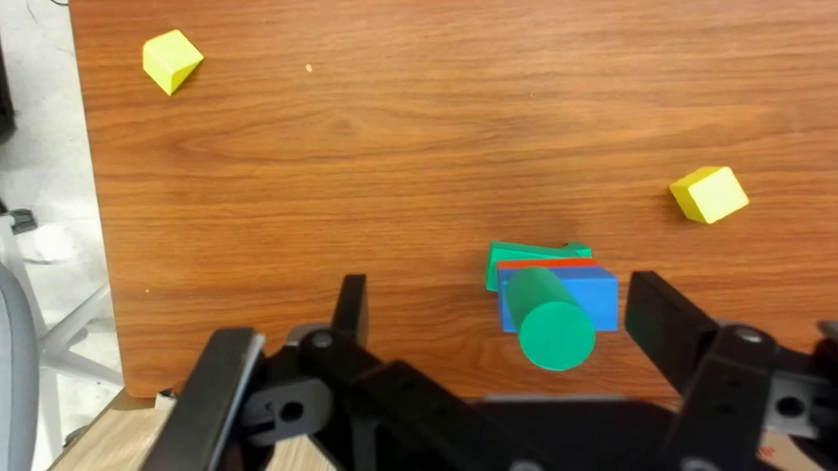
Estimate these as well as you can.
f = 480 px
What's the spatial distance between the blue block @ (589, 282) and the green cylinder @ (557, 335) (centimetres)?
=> 5.8 centimeters
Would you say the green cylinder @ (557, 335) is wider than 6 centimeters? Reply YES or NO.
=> NO
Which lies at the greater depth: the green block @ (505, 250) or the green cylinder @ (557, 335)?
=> The green block
